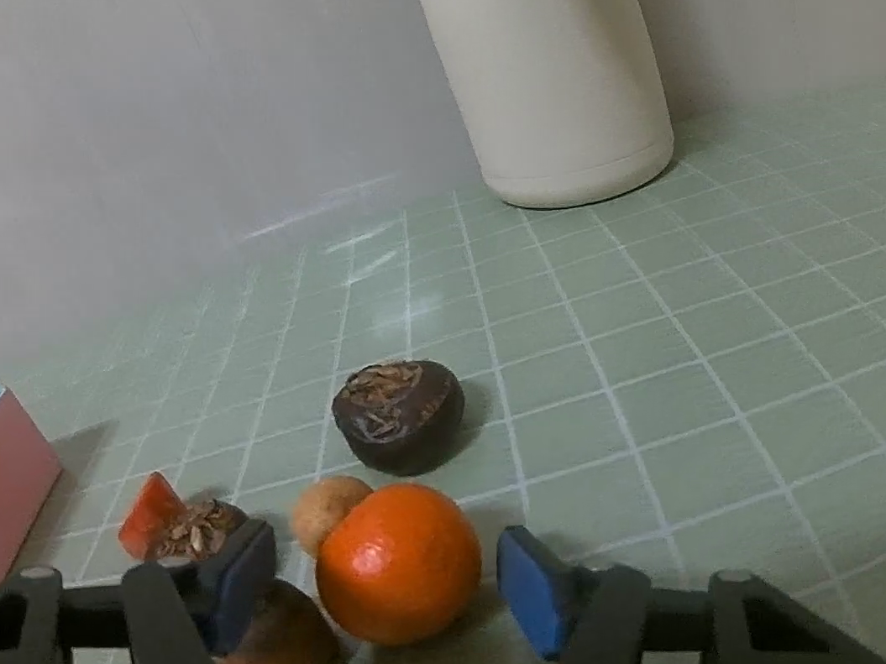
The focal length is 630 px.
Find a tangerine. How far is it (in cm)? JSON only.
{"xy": [400, 568], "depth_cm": 14.0}
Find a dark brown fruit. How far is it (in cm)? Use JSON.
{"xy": [400, 413], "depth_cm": 20.9}
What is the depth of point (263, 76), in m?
0.43
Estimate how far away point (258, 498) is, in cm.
24.0
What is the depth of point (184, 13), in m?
0.41
